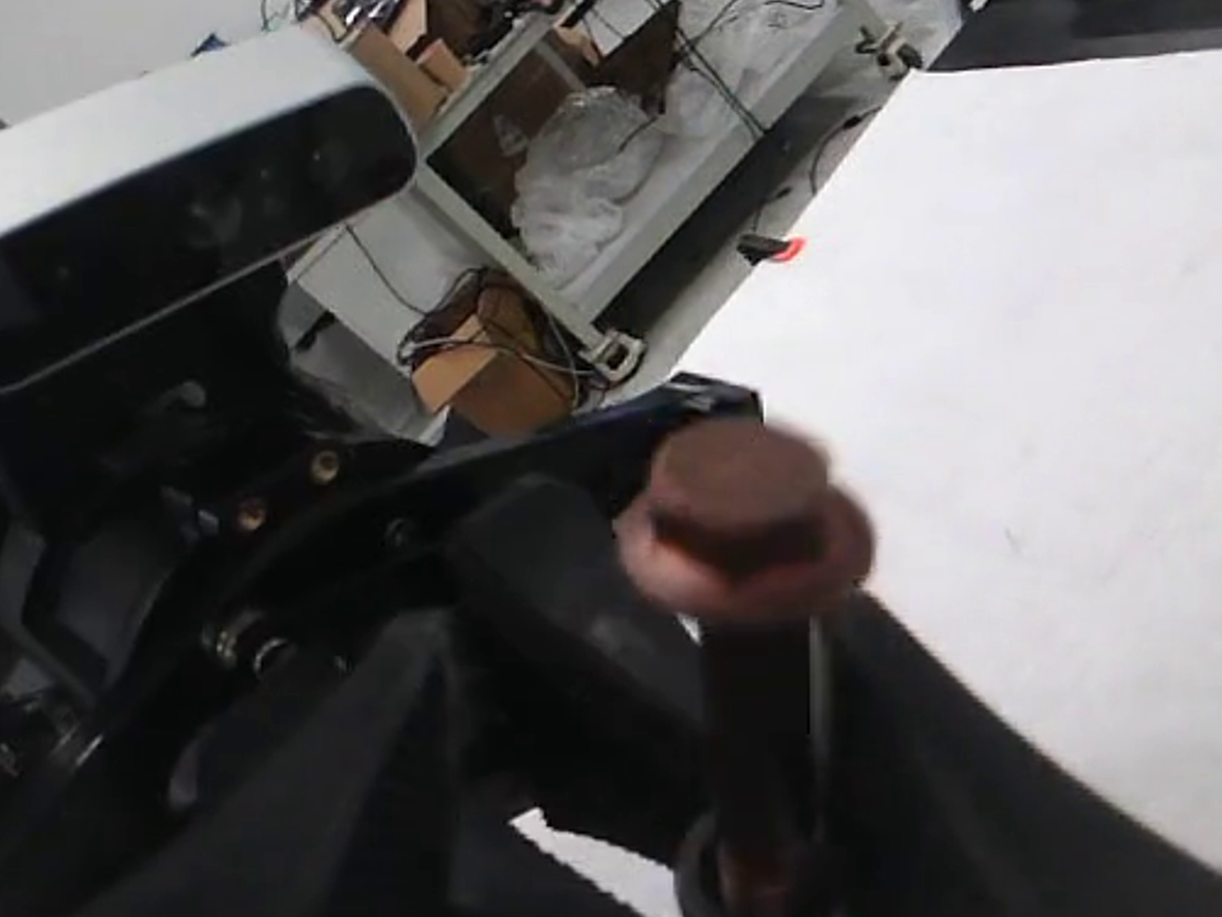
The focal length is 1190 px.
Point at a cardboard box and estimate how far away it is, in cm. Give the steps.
Pixel: (479, 376)
Edge pixels: (433, 408), (536, 344)
Size in the image = sqrt((536 - 433)^2 + (408 - 344)^2) = 121 px
Real size: about 26.7 cm
Depth = focal length * real size / size in the image = 1190 * 26.7 / 121 = 262.6 cm
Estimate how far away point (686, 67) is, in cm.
290.0
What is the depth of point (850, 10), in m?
2.656
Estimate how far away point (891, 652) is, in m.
0.090
